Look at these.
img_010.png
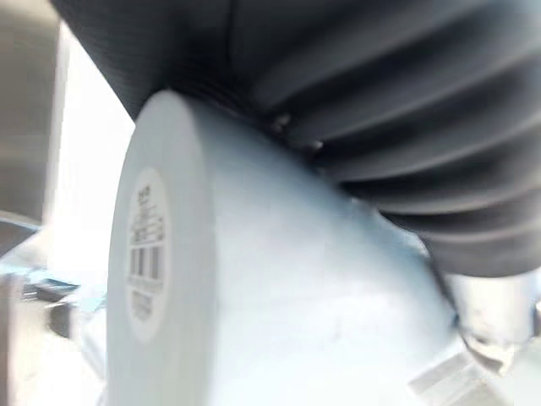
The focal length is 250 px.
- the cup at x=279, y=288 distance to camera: 5.5 cm
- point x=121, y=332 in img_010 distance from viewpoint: 8.1 cm
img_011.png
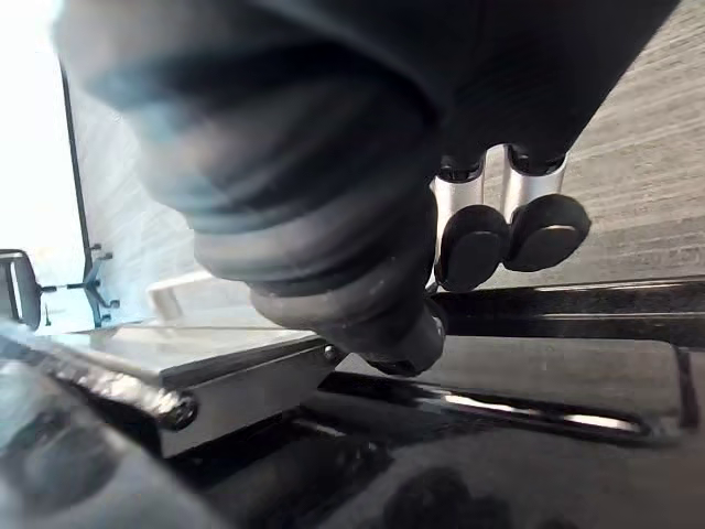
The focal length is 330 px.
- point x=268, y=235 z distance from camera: 6.8 cm
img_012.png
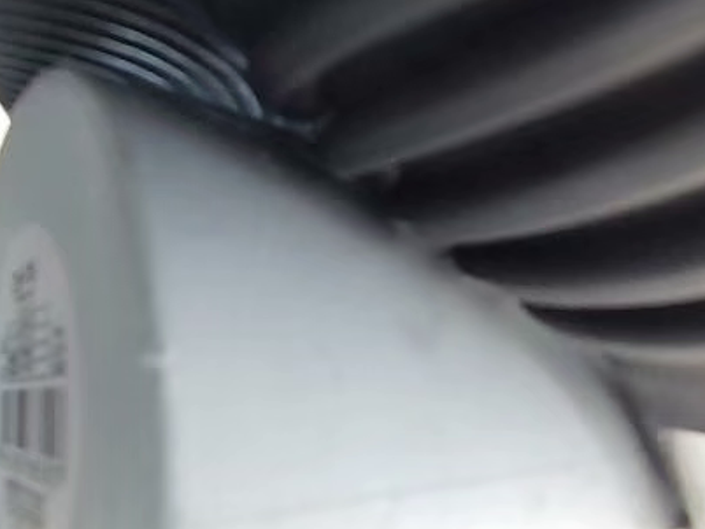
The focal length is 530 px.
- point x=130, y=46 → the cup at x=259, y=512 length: 5.9 cm
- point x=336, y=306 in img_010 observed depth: 6.2 cm
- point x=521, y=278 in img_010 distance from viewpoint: 6.7 cm
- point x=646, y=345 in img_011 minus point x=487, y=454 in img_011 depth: 2.3 cm
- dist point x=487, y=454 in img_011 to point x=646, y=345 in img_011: 8.0 cm
